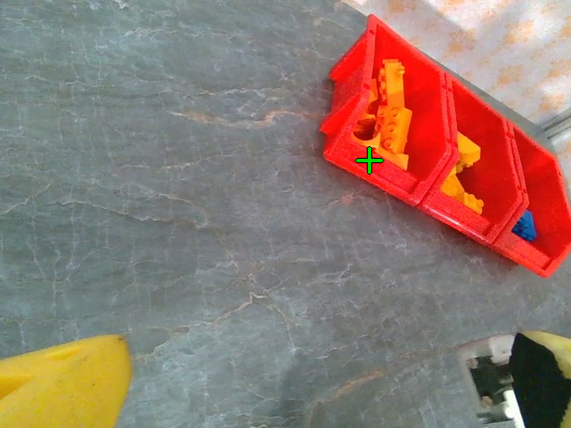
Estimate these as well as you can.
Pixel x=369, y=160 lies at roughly 38.4 cm from the camera.
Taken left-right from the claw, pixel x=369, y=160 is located 5.0 cm to the right.
